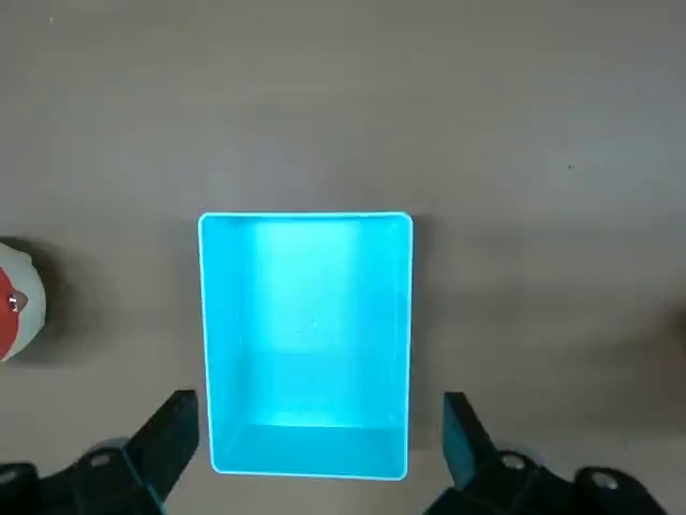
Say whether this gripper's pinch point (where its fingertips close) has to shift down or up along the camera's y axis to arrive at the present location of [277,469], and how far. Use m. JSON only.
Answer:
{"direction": "down", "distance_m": 0.212}

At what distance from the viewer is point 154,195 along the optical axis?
0.575 meters

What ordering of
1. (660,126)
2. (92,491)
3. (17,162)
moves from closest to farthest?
1. (92,491)
2. (660,126)
3. (17,162)

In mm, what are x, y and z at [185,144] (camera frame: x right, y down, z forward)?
(-216, -162, 562)

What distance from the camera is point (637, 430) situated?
0.575 meters

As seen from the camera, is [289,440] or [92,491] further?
[289,440]

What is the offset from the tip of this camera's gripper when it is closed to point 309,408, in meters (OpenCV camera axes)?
(-0.043, 0.159, 0.446)

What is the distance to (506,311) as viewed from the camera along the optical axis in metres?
0.565

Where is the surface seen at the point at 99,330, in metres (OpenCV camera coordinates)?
(-0.361, 0.099, 0.607)

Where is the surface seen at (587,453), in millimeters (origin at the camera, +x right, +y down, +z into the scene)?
(344, 269, 584)

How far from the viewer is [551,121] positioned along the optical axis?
1.733 feet

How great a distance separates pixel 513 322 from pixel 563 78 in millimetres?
320

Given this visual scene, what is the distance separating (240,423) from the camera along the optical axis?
1.942 feet

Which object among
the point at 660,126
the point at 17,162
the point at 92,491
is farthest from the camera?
the point at 17,162

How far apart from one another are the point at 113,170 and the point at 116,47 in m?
0.161

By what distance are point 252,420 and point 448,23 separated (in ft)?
1.980

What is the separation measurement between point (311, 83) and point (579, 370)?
0.531m

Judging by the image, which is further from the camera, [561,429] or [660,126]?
[561,429]

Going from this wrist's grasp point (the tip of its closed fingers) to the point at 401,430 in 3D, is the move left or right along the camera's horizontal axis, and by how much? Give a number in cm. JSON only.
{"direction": "right", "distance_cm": 8.0}

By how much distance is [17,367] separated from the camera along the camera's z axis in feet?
2.047

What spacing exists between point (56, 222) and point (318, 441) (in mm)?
485

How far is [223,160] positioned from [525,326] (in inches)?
18.47

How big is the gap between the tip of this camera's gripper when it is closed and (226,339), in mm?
418

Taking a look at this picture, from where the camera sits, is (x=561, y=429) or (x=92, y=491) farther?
(x=561, y=429)

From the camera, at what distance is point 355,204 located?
0.558 m

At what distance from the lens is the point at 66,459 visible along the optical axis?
0.639 metres

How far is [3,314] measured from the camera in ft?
1.671
